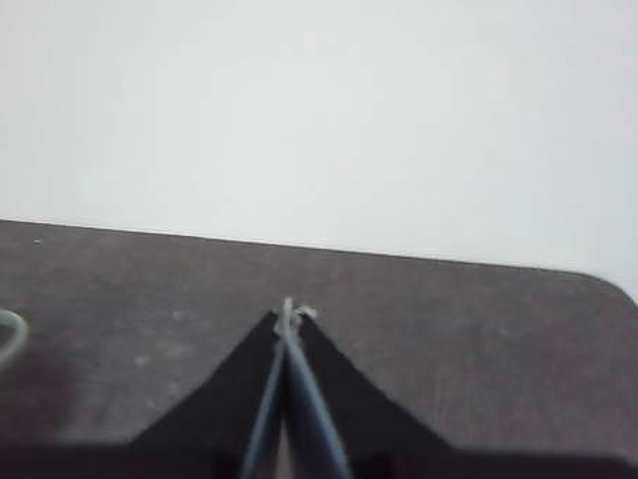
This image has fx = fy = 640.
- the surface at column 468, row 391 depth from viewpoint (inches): 23.8
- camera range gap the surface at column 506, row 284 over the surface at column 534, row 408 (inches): 8.5
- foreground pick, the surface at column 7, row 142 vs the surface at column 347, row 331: surface at column 347, row 331
